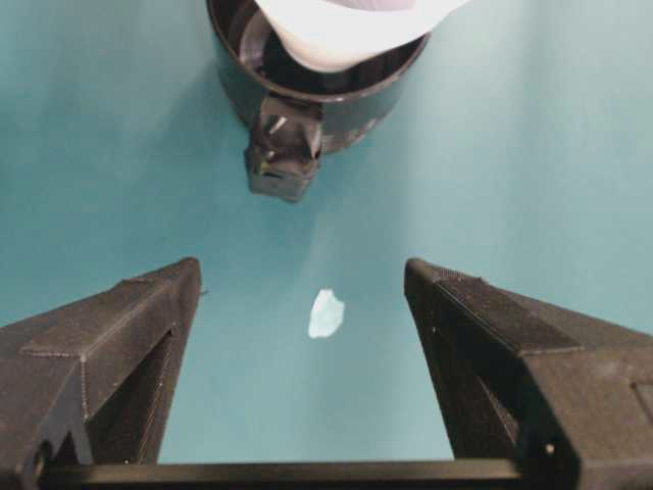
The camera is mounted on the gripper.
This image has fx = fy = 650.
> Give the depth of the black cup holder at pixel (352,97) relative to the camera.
About 18.1 centimetres
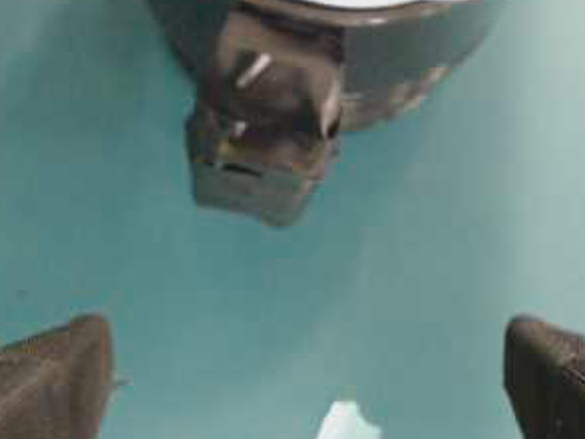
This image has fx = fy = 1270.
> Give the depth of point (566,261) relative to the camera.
About 24.4 centimetres
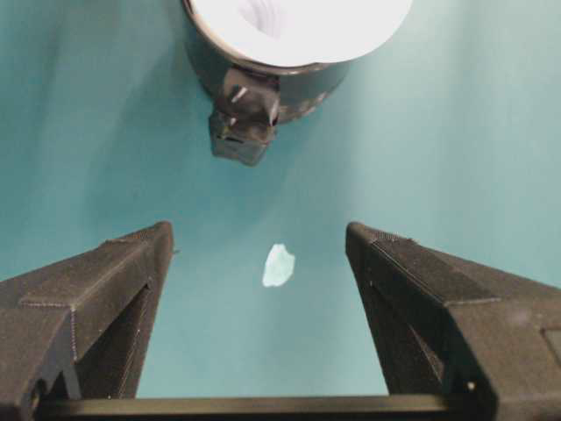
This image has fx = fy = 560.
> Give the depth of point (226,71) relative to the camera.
About 18.0 centimetres
